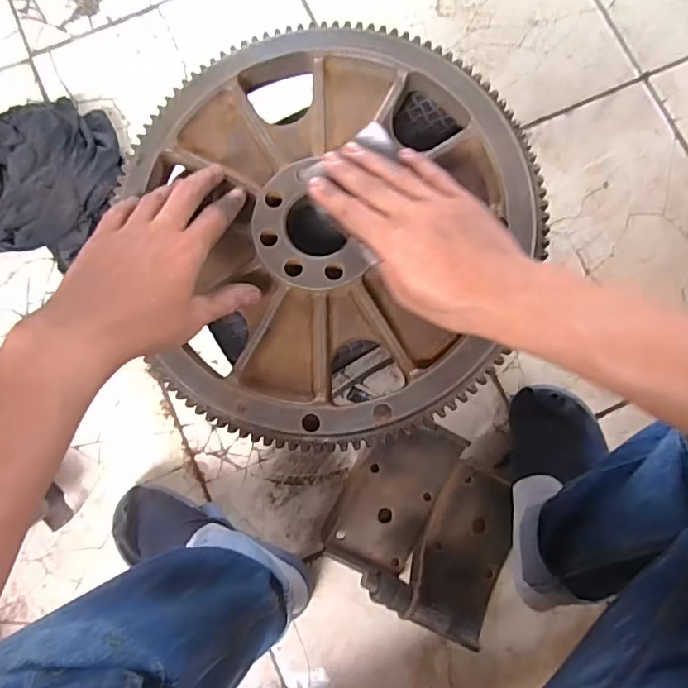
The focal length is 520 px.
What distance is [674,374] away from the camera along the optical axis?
253mm

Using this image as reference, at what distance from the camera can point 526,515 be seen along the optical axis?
0.556m

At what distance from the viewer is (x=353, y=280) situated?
372 millimetres

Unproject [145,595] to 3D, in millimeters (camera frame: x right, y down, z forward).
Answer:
(-148, 187, 387)

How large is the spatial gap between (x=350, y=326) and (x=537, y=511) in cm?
31.5

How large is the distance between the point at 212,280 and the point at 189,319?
67mm

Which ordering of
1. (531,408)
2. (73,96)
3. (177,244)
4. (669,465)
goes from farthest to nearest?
(73,96), (531,408), (669,465), (177,244)

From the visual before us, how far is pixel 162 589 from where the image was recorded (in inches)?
15.98

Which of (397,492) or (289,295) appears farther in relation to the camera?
(397,492)

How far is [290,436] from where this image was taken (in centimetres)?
36.4

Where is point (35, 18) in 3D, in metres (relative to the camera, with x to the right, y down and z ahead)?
(-0.452, -0.477, 0.764)

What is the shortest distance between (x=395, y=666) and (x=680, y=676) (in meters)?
0.379

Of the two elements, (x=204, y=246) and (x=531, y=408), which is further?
(x=531, y=408)

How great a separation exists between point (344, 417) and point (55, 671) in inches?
8.24

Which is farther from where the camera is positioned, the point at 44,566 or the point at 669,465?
the point at 44,566

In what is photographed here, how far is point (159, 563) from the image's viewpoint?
42.8 cm

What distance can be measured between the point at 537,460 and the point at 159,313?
1.685 ft

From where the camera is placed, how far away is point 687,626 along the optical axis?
0.319m

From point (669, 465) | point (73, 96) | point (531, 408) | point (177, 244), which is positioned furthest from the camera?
point (73, 96)

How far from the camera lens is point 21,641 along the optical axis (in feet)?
0.942

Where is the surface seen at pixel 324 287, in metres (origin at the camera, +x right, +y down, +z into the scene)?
(-0.014, -0.041, 0.374)

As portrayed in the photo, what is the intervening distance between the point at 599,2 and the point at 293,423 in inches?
32.08

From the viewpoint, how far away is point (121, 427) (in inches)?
27.00
